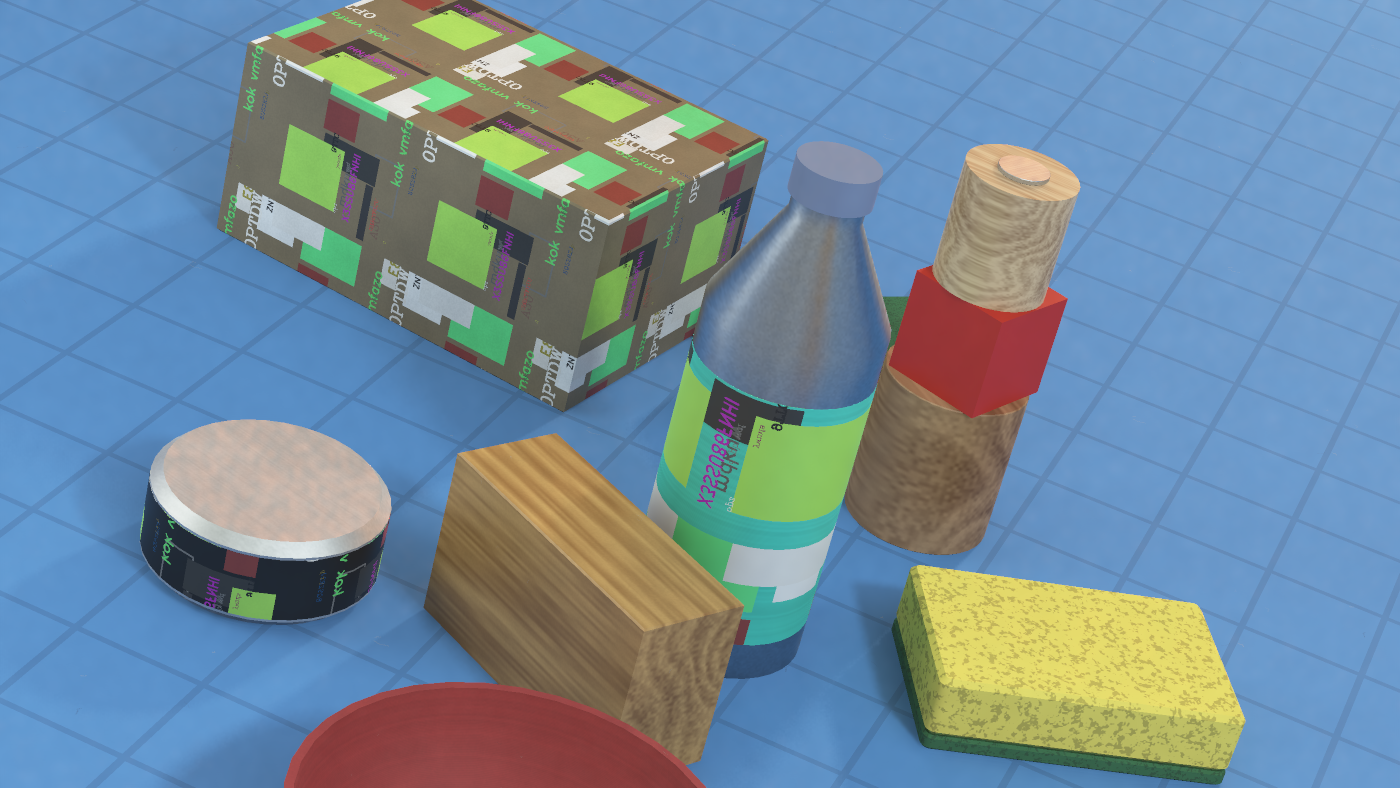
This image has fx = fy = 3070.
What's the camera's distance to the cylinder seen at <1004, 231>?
about 1.13 meters
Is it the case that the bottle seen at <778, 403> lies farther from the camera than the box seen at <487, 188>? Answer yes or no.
no
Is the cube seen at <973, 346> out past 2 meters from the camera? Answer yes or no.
no
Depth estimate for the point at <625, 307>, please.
about 1.23 meters
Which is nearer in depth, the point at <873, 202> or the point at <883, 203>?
the point at <873, 202>
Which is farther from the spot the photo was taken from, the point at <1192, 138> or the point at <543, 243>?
the point at <1192, 138>
